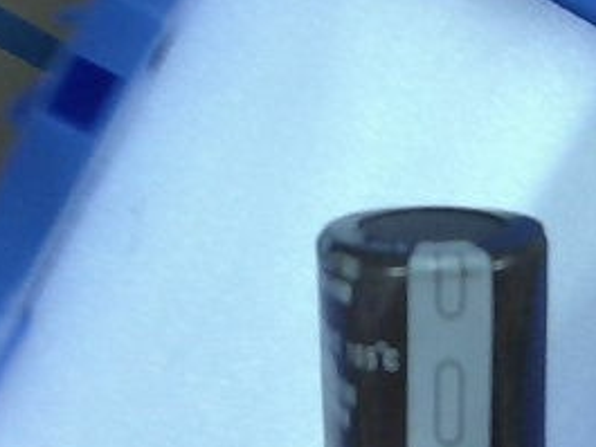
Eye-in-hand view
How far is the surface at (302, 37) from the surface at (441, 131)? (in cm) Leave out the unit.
4.5

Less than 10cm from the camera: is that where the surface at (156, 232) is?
No.

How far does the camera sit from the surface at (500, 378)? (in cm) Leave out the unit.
12.7

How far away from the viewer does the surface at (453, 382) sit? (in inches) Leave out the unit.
5.0

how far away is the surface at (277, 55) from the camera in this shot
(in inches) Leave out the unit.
10.6

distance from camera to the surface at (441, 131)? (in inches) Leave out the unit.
10.9

